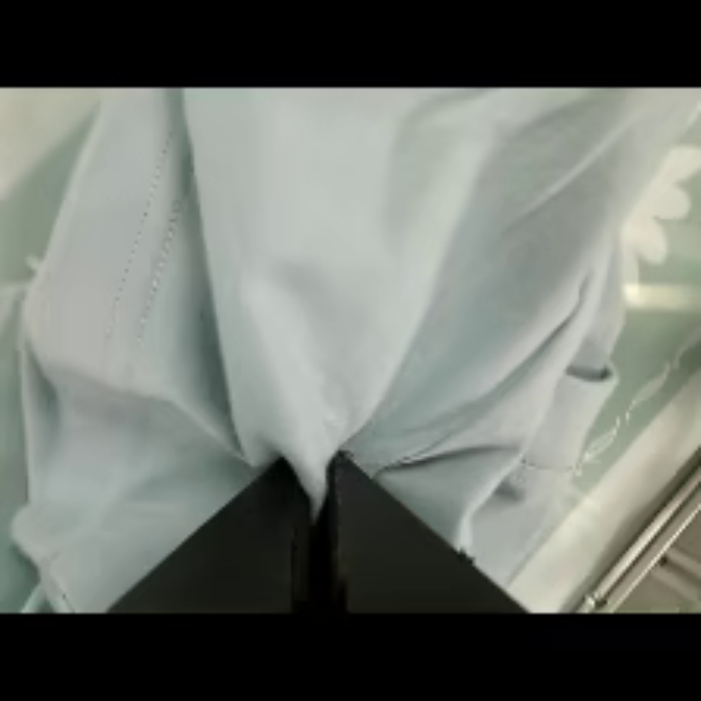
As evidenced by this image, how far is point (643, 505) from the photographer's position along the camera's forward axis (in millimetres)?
373

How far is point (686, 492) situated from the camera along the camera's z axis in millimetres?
381

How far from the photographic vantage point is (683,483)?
15.09 inches
